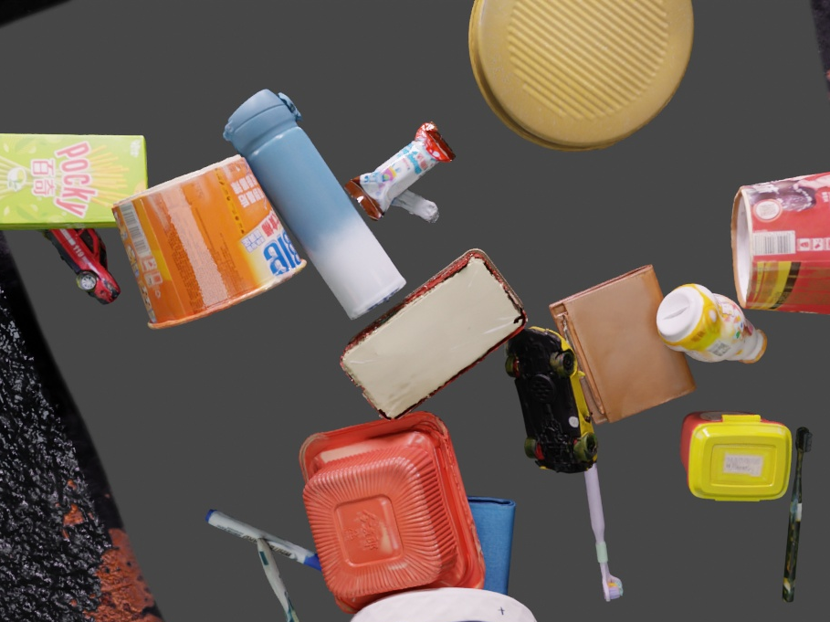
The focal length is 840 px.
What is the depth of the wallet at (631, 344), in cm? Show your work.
Endpoints: (600, 283), (647, 409)
Actual size: about 12.9 cm
Apparent size = sqrt((647 - 600)^2 + (409 - 283)^2) = 134 px
Depth = focal length * actual size / apparent size = 840 * 12.9 / 134 = 80.9 cm
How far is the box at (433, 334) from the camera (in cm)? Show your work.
Endpoints: (360, 390), (506, 282)
Actual size: about 17.1 cm
Apparent size = sqrt((506 - 360)^2 + (390 - 282)^2) = 182 px
Depth = focal length * actual size / apparent size = 840 * 17.1 / 182 = 78.9 cm
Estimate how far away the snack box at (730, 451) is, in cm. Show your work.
Endpoints: (680, 456), (792, 456)
Actual size: about 10.7 cm
Apparent size = 792 - 680 = 112 px
Depth = focal length * actual size / apparent size = 840 * 10.7 / 112 = 80.2 cm
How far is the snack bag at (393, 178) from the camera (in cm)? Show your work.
Endpoints: (368, 215), (452, 150)
Actual size: about 9.9 cm
Apparent size = sqrt((452 - 368)^2 + (215 - 150)^2) = 106 px
Depth = focal length * actual size / apparent size = 840 * 9.9 / 106 = 78.5 cm
